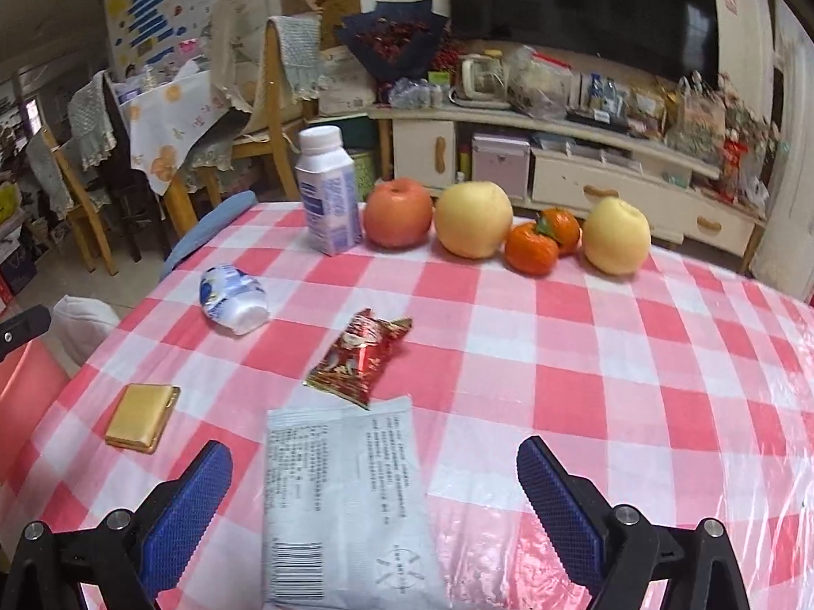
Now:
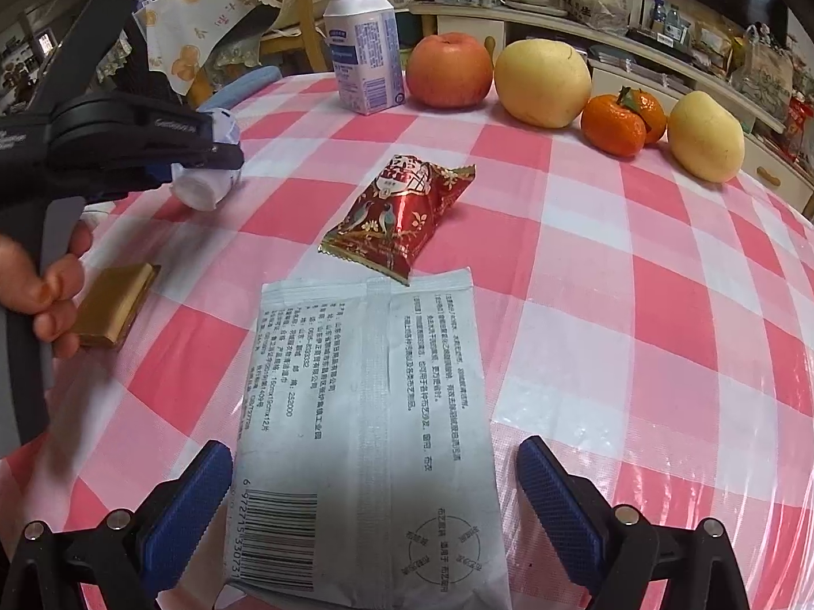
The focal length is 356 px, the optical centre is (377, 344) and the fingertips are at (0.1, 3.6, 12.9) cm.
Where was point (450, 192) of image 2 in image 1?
[395, 339]
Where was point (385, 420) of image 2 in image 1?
[359, 498]
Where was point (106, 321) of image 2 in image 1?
[141, 429]
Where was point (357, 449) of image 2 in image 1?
[343, 515]
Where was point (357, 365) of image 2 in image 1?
[339, 465]
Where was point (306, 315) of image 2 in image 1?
[302, 434]
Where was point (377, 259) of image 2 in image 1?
[346, 392]
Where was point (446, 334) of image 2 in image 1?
[393, 443]
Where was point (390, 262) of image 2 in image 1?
[355, 394]
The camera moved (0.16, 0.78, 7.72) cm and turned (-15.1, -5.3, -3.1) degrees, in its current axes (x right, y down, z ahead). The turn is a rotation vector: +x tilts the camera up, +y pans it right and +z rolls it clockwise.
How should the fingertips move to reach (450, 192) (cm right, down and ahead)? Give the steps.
Match in image 1: (395, 339)
Lens distortion: too large to triangulate
Depth ≈ 15.9 cm
Right of the camera ≈ 3.5 cm
Down from the camera ≈ -7.4 cm
Offset = (right, down, depth) - fingertips = (3.5, -7.4, 15.9) - (0.1, 3.6, 12.9) = (3.4, -11.0, 3.0) cm
Between the fingers? no
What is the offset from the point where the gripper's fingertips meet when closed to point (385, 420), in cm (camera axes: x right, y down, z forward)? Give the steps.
Match in image 1: (359, 498)
Lens distortion: too large to triangulate
Depth ≈ 11.1 cm
Right of the camera = (x - centre x) × depth / focal length = (385 - 377) × 11.1 / 356 = 0.2 cm
Down from the camera = (y - centre y) × depth / focal length = (420 - 344) × 11.1 / 356 = 2.4 cm
Offset = (right, down, depth) - fingertips = (0.2, 2.4, 11.1) - (0.1, 3.6, 12.9) = (0.1, -1.2, -1.8) cm
Between the fingers? maybe
